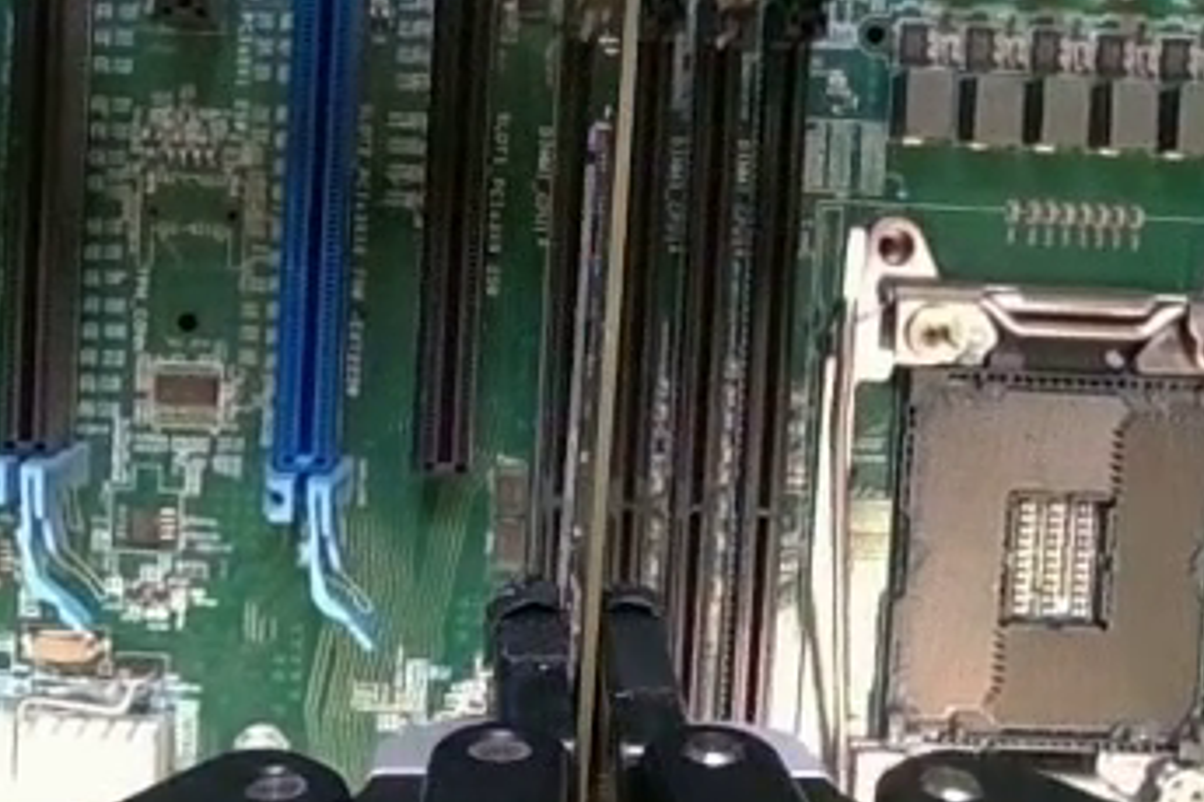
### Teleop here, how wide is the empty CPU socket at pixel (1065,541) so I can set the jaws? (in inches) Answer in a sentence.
The span of the empty CPU socket at pixel (1065,541) from edge to edge is 1.9 in.

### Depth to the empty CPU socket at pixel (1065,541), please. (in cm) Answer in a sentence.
The empty CPU socket at pixel (1065,541) has a depth from the camera of 21.1 cm.

